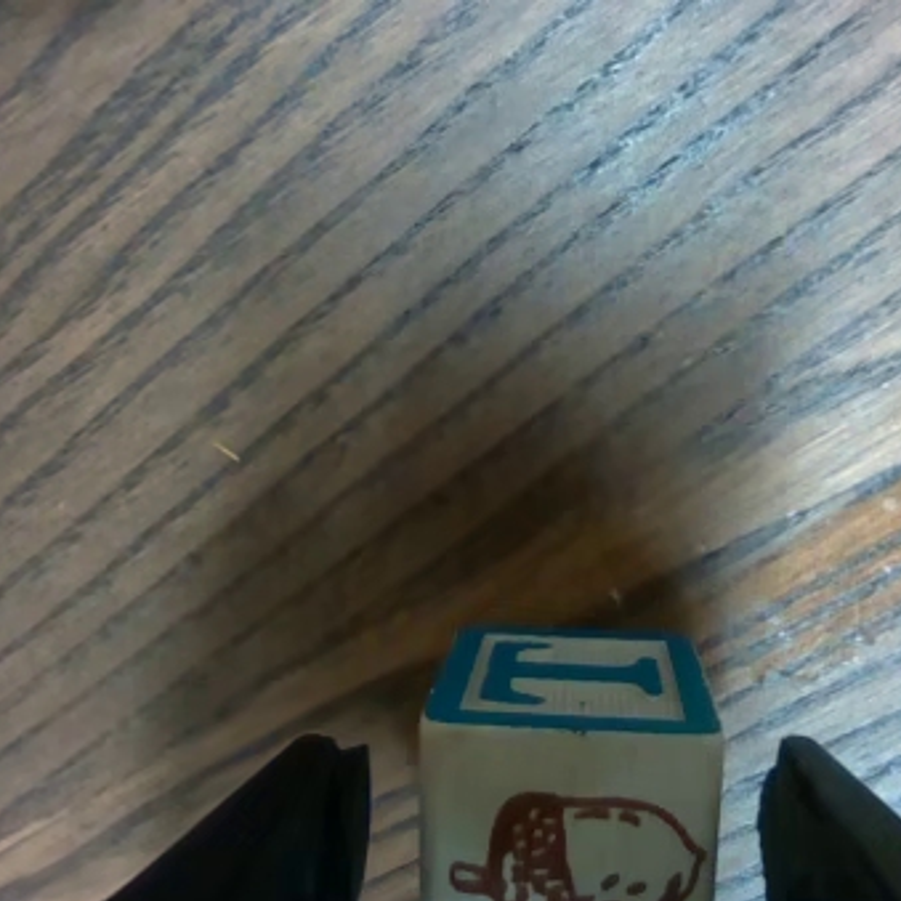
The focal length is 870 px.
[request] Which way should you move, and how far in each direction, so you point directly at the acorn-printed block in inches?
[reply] Right by 0.2 inches, then up by 0.6 inches
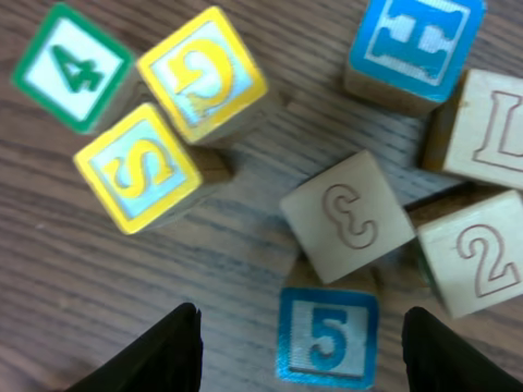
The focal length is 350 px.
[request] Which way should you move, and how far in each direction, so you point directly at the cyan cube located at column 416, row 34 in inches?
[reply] Right by 1.1 inches, then up by 2.8 inches
